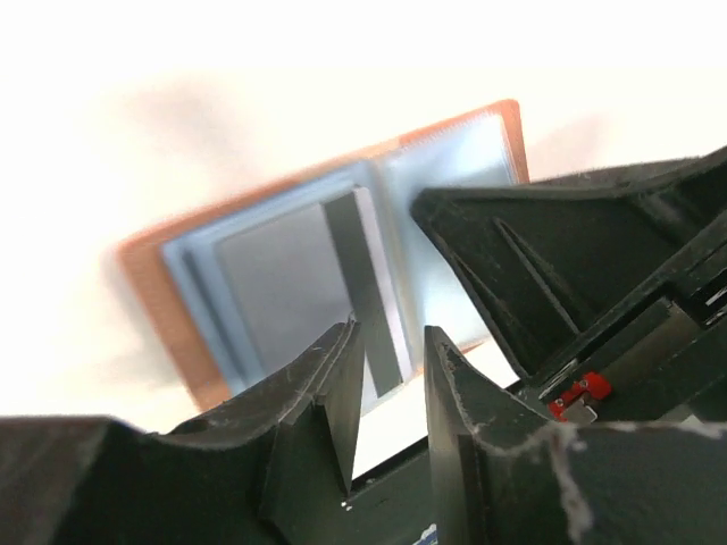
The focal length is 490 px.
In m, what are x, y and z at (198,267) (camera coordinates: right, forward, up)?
(-0.052, 0.162, 0.002)

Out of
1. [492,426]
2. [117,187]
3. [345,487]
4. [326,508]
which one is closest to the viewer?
[492,426]

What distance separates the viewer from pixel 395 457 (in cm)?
23.5

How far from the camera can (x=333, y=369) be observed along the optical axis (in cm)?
10.4

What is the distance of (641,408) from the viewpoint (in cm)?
11.7

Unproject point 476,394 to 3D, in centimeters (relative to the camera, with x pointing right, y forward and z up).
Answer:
(2.0, 8.7, -2.2)

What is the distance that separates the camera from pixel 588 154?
23.1 centimetres

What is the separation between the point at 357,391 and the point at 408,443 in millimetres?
105

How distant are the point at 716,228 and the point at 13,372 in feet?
0.615

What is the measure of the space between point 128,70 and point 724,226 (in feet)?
0.501

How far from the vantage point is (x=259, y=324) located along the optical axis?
17.6 centimetres

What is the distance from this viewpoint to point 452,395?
87 mm

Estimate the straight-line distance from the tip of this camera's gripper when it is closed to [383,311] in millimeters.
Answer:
50

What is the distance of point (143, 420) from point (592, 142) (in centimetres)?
22.3

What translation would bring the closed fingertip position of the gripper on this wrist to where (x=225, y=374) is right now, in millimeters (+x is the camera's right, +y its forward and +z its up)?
(-57, 29, -18)

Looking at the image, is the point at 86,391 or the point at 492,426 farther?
the point at 86,391

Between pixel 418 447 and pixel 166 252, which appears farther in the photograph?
pixel 418 447

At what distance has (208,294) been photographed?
166mm

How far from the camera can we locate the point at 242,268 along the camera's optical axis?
0.167 metres

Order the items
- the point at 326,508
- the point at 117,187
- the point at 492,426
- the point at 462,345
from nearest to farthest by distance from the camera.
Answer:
the point at 492,426
the point at 326,508
the point at 117,187
the point at 462,345

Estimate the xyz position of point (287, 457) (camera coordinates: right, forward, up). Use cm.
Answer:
(-1.0, 6.8, -2.5)

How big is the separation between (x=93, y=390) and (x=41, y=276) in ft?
0.129

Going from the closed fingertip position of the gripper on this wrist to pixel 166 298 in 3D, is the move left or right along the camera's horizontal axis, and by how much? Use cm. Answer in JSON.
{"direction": "left", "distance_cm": 7.0}

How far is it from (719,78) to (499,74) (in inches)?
6.59

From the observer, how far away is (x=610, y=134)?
0.767 ft

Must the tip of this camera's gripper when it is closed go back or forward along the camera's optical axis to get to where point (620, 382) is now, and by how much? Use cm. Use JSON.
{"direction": "back", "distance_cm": 2.5}
